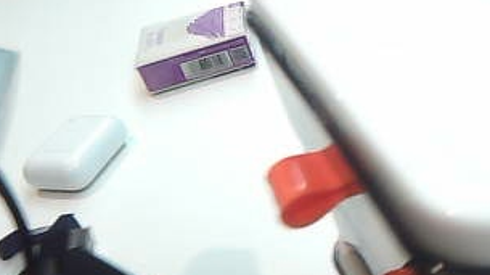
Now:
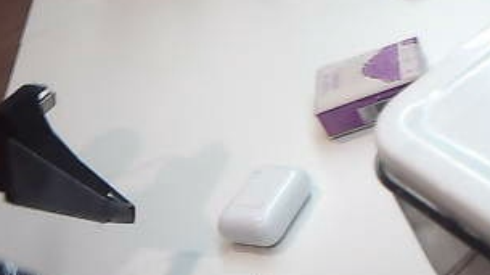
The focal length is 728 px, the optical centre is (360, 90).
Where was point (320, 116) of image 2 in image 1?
[141, 70]
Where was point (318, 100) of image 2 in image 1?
[141, 54]
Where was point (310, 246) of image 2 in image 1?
[121, 188]
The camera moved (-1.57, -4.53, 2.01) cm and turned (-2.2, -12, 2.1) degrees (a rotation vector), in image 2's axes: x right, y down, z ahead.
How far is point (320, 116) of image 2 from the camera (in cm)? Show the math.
Match in image 1: (141, 70)
Lens distortion: small
Without the rotation = (141, 70) rotated by (2.2, 12, -2.1) degrees = (298, 48)
Parallax in y = 48 − 116 = -68 px
Pixels from centre = 48 − 90 = -42 px
Depth = (focal length × move down − pixels from centre × move ahead) ÷ parallax = (728 × (-4.53) − (-42) × 2.01) ÷ (-68) = (-3297.84 − (-84.42)) ÷ (-68) = -3213.42 ÷ (-68) = 47.3 cm
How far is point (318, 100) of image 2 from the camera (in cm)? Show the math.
Match in image 1: (141, 54)
Lens distortion: small
Without the rotation = (141, 54) rotated by (2.2, 12, -2.1) degrees = (298, 33)
Parallax in y = 33 − 100 = -67 px
Pixels from centre = 33 − 90 = -57 px
Depth = (focal length × move down − pixels from centre × move ahead) ÷ parallax = (728 × (-4.53) − (-57) × 2.01) ÷ (-67) = (-3297.84 − (-114.57)) ÷ (-67) = -3183.27 ÷ (-67) = 47.5 cm
